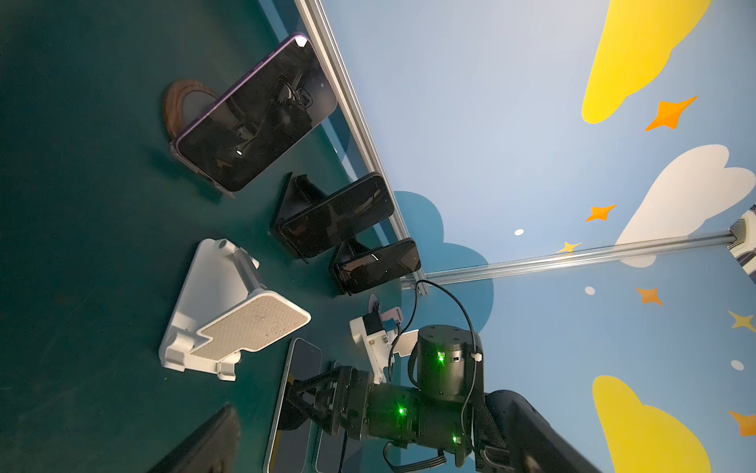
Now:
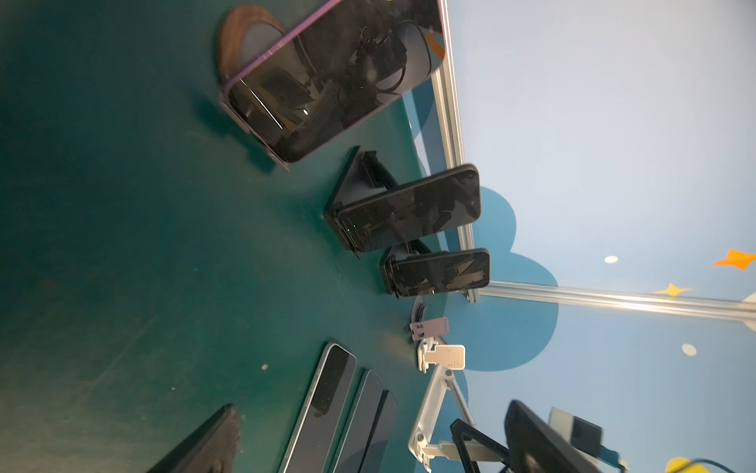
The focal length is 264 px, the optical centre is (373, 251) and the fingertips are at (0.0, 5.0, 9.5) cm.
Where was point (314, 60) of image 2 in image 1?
[243, 110]
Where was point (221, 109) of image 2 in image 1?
[173, 158]
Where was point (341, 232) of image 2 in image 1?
[288, 243]
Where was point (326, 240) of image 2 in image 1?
[275, 252]
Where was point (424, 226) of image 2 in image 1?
[352, 225]
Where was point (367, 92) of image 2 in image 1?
[285, 132]
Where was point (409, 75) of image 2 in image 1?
[316, 114]
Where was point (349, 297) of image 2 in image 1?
[305, 299]
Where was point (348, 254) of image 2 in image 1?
[298, 262]
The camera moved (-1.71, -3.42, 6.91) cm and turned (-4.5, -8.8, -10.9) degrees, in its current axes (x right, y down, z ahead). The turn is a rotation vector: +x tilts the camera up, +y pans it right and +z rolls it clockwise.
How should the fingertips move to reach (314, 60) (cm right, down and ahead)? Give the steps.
In image 1: (243, 110)
Lens distortion: small, but non-square pixels can throw off triangulation
Depth by eye ≈ 15.7 cm
Right of the camera ≈ -3.5 cm
Down from the camera ≈ -10.7 cm
Offset = (right, down, depth) - fingertips = (-3.5, -10.7, 15.7) - (0.0, 5.0, 9.5) = (-3.5, -15.7, 6.2) cm
Would the fingertips close on that exact spot? no
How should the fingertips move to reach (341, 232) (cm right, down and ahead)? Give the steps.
In image 1: (288, 243)
Lens distortion: small
Corrected for the turn = (288, 243) rotated by (4.5, 8.8, 10.9) degrees = (335, 211)
Shift in y = 211 - 232 = -21 px
Pixels from centre = 211 - 251 = -40 px
Depth = (focal length × move down - pixels from centre × move ahead) / shift = (264 × (-3.42) - (-40) × 6.91) / (-21) = (-902.88 - (-276.4)) / (-21) = -626.48 / (-21) = 29.8 cm
Right of the camera ≈ -3.6 cm
Down from the camera ≈ -2.0 cm
Offset = (right, down, depth) - fingertips = (-3.6, -2.0, 29.8) - (0.0, 5.0, 9.5) = (-3.6, -7.0, 20.3) cm
Would the fingertips close on that exact spot? no
